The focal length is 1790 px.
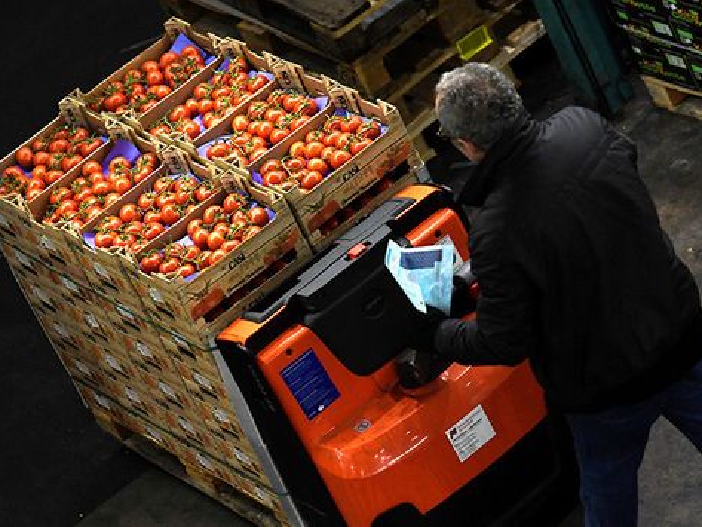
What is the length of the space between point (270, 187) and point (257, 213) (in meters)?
0.12

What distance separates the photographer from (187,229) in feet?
25.0

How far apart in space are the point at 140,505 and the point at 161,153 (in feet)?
6.02

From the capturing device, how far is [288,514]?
7.58m

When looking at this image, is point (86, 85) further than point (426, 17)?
Yes

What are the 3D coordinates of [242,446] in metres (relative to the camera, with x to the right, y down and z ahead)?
(-0.47, 0.78, 7.69)

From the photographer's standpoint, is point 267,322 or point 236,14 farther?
point 236,14

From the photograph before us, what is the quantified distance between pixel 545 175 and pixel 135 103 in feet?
11.3

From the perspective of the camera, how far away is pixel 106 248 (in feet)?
25.2

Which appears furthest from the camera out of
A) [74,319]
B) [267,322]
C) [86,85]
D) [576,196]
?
[86,85]

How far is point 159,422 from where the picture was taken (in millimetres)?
8584

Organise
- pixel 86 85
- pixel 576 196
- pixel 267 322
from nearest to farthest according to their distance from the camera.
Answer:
pixel 576 196 < pixel 267 322 < pixel 86 85

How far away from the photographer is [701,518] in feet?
23.5

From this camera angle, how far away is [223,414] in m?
7.66

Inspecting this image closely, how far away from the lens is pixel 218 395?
24.7ft

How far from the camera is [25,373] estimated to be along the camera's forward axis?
399 inches

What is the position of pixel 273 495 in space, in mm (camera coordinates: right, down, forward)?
(-335, 1006, 7779)

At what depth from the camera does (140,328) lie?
791 centimetres

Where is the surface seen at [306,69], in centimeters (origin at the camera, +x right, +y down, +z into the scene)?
(-25, -109, 1000)

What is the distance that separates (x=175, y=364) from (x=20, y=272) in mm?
1385

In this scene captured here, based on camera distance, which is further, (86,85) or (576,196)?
(86,85)

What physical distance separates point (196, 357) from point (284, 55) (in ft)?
10.7

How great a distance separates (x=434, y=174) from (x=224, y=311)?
319cm
